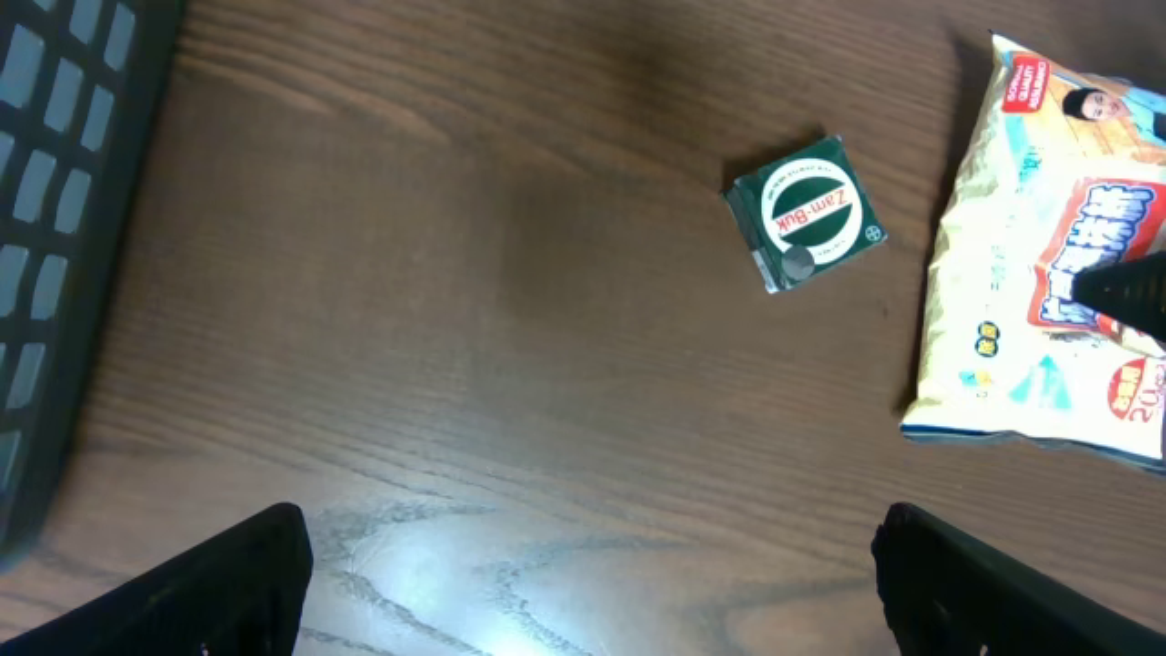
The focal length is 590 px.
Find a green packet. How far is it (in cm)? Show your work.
Pixel: (798, 203)
Edge pixels: (747, 241), (860, 187)
Size in the image = sqrt((860 - 747)**2 + (241 - 187)**2) = 125 px
Real size ~ 6.6 cm
Distance = focal length * real size / size in the image = 590 * 6.6 / 125 = 31.2 cm
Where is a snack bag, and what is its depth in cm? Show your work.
Pixel: (1039, 370)
Edge pixels: (1032, 435), (1074, 71)
Size in the image = sqrt((1074 - 1032)**2 + (435 - 71)**2) = 366 px
Real size ~ 19.0 cm
Distance = focal length * real size / size in the image = 590 * 19.0 / 366 = 30.6 cm
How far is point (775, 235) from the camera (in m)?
0.30
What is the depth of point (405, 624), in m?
0.29
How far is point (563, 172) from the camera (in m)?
0.32
